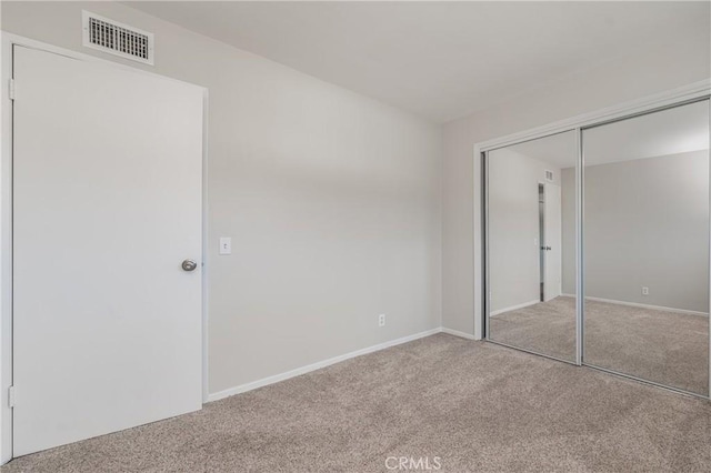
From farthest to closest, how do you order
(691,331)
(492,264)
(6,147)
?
(492,264), (691,331), (6,147)

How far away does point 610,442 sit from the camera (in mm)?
1712

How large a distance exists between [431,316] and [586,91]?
2676mm

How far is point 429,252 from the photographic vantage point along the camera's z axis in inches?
147

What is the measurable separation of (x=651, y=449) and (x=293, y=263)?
8.11 feet

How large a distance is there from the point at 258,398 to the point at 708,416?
2916 mm

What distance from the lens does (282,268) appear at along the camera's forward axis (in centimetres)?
255

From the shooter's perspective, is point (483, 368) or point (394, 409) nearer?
point (394, 409)

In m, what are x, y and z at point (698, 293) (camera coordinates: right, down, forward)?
(2.50, 0.42, 2.28)

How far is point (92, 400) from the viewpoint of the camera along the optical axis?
5.79 feet

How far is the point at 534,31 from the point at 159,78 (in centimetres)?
252

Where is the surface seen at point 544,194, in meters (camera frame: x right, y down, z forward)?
(1.90, -0.42, 3.13)

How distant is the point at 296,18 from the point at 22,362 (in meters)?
2.49

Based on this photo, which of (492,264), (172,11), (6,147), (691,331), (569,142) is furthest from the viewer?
(492,264)

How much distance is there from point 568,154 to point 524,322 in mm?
1754

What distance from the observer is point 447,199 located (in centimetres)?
382

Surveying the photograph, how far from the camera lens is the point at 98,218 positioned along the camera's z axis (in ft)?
5.85

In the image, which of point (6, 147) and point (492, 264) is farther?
point (492, 264)

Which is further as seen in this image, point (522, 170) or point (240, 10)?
point (522, 170)

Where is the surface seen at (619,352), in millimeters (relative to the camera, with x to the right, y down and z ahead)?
(2262, 995, 2674)

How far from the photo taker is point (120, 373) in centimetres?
183

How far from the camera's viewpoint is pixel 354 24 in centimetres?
208

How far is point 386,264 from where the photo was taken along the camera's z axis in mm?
3307
